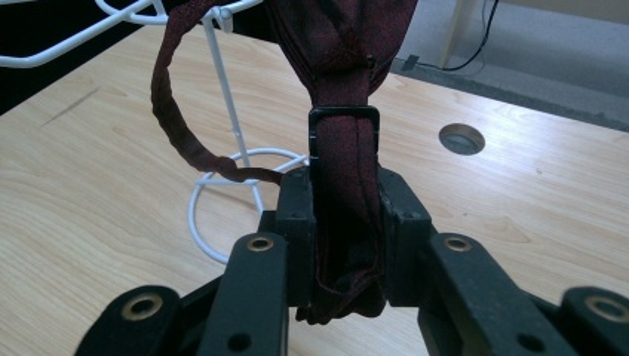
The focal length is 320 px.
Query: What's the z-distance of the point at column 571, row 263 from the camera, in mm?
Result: 266 millimetres
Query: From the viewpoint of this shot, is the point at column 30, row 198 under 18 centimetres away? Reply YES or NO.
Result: NO
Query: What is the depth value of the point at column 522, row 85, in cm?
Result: 137.7 centimetres
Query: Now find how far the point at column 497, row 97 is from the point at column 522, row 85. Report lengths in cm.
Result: 14.6 centimetres
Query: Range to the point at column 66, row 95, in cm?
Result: 45.1 centimetres
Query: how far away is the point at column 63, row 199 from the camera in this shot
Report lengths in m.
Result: 0.337 metres
